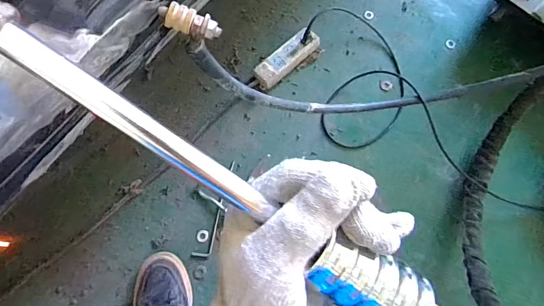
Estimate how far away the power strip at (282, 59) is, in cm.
89.3
